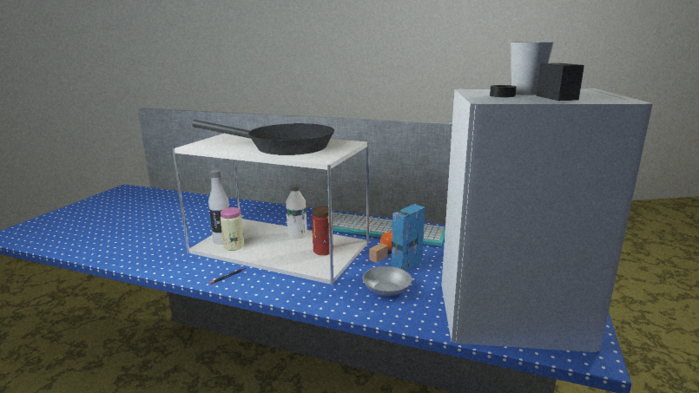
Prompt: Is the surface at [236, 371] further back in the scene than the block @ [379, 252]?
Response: Yep

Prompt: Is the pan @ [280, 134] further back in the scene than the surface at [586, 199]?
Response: Yep

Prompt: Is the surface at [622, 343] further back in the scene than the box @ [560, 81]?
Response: Yep

